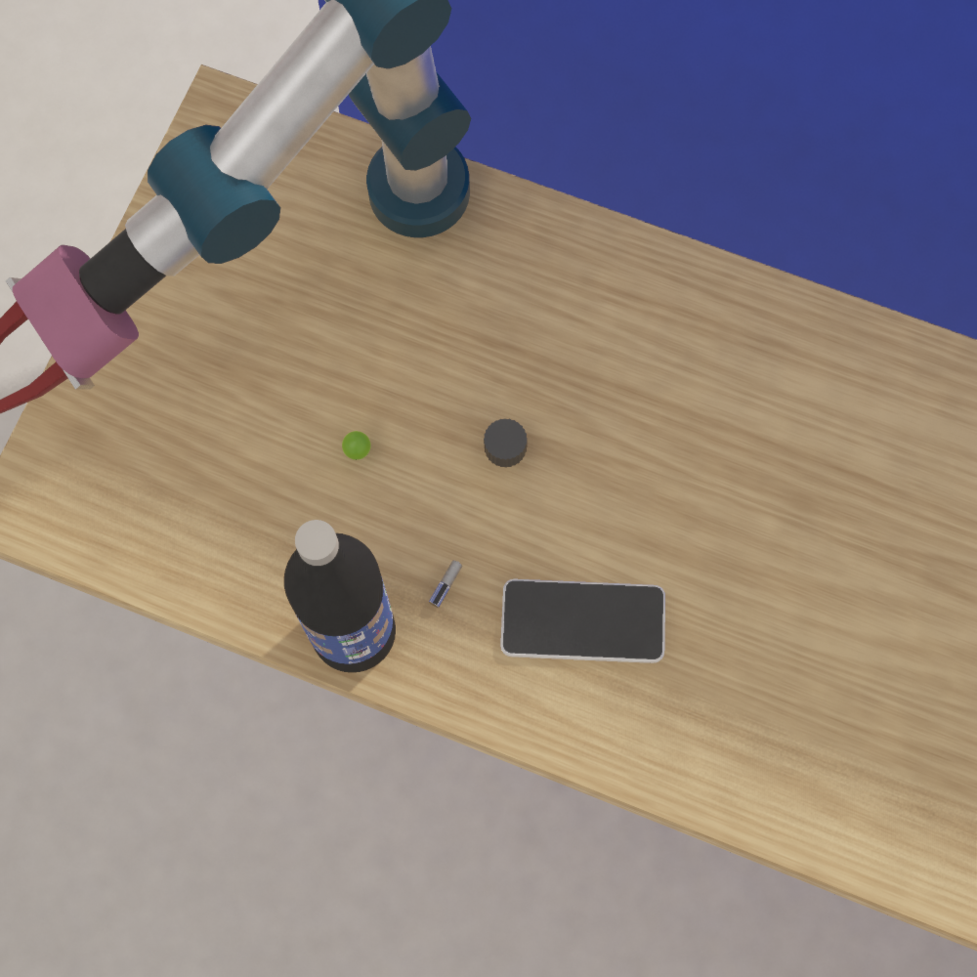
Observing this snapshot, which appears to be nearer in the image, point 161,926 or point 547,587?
point 547,587

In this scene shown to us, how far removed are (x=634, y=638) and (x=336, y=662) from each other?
26.3 centimetres

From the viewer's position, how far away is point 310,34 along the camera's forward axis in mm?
1292

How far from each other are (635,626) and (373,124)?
497 mm

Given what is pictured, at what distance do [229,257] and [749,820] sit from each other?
2.124 feet

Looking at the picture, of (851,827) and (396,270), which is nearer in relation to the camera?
(851,827)

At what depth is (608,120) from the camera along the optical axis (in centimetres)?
197.1

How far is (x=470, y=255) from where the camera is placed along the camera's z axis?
1.609 m

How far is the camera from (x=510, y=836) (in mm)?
2374

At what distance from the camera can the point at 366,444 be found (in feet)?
5.023

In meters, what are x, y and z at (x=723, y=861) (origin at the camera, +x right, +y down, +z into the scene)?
(0.330, 0.523, 2.360)

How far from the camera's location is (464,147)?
7.129ft

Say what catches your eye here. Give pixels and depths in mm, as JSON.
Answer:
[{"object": "cap", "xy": [505, 443], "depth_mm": 1527}, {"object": "ball", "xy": [356, 445], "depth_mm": 1526}]

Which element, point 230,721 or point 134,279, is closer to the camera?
point 134,279

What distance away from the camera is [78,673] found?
8.048 ft

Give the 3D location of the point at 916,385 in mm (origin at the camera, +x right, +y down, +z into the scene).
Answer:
(398, -96, 1563)

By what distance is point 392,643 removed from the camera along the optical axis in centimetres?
148.9

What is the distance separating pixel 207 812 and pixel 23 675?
1.120 feet
